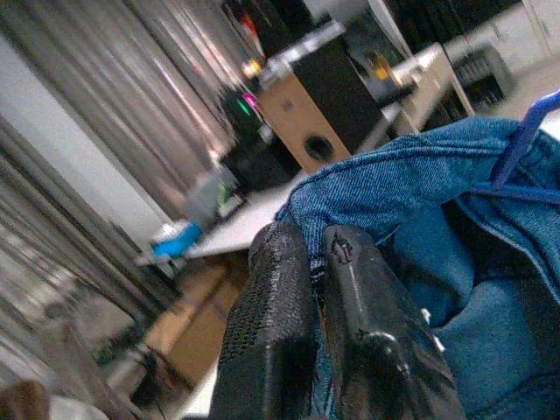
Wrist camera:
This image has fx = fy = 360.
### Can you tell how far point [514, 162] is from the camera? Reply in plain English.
0.106 m.

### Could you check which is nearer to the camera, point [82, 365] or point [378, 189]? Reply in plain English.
The nearer one is point [378, 189].

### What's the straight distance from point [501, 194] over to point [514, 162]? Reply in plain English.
roughly 0.011 m

